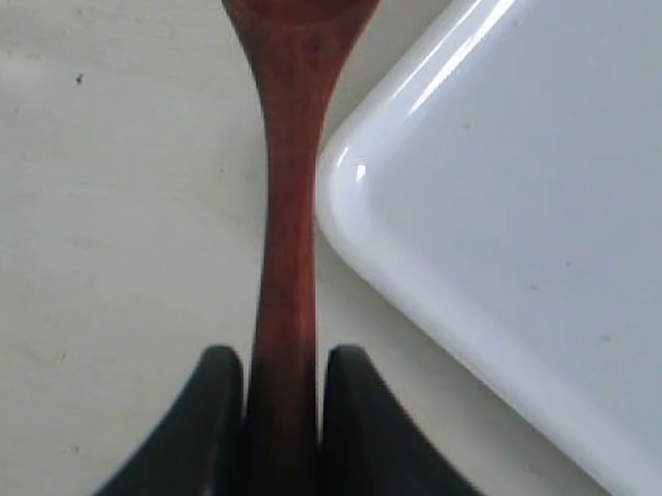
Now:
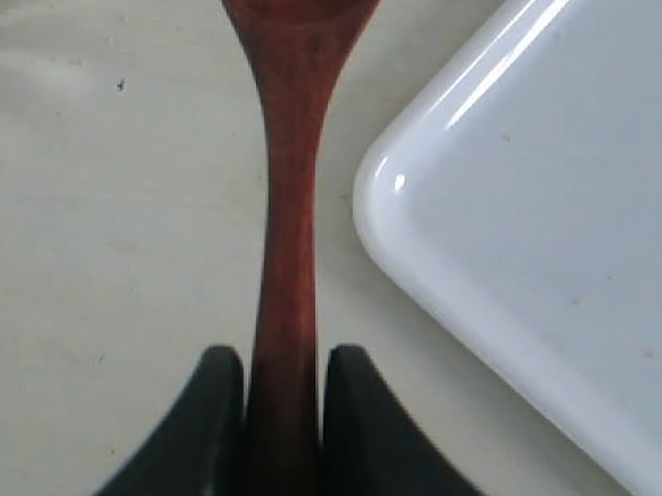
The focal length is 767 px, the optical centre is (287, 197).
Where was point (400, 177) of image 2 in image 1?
[361, 166]
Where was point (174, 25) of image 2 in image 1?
[133, 17]
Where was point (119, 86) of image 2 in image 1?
[78, 80]
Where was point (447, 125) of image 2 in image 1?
[408, 114]
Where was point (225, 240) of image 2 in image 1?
[188, 234]
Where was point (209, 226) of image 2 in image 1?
[172, 220]
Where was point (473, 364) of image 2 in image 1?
[438, 351]
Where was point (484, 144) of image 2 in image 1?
[446, 132]
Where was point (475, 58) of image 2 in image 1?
[435, 46]
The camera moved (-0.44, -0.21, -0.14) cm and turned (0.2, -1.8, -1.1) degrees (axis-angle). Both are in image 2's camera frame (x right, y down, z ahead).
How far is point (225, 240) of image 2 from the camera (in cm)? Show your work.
Match in image 1: (188, 234)
Lens distortion: small
Corrected for the turn = (188, 234) rotated by (-0.2, 1.8, 1.1) degrees = (212, 235)
Disparity in x = 212 - 225 = -13 px
Pixels from centre = 212 - 287 = -75 px
Depth = (focal length · move right - pixels from centre · move ahead) / disparity = (767 · (-0.44) - (-75) · (-0.14)) / (-13) = (-337.48 - 10.5) / (-13) = -347.98 / (-13) = 26.8 cm
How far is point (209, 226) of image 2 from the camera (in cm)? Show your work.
Match in image 1: (172, 220)
Lens distortion: small
Corrected for the turn = (172, 220) rotated by (-0.2, 1.8, 1.1) degrees = (196, 221)
Disparity in x = 196 - 209 = -13 px
Pixels from centre = 196 - 287 = -91 px
Depth = (focal length · move right - pixels from centre · move ahead) / disparity = (767 · (-0.44) - (-91) · (-0.14)) / (-13) = (-337.48 - 12.74) / (-13) = -350.22 / (-13) = 26.9 cm
